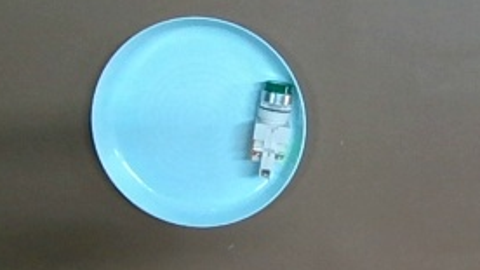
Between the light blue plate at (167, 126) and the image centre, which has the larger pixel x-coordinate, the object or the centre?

the centre

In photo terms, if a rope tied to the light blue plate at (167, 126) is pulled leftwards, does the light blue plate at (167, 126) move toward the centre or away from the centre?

away from the centre

